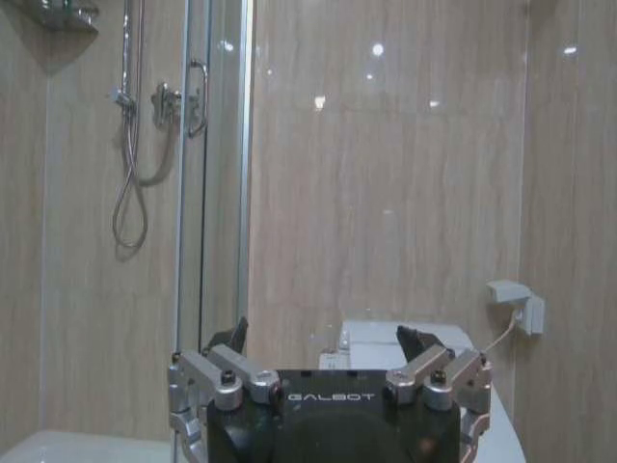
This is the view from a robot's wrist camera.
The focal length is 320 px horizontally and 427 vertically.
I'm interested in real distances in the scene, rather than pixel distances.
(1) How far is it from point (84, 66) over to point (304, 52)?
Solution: roughly 88.2 cm
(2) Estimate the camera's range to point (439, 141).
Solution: roughly 119.3 cm
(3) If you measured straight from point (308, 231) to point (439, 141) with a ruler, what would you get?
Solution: roughly 56.6 cm
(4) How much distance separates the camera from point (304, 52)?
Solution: roughly 122.9 cm
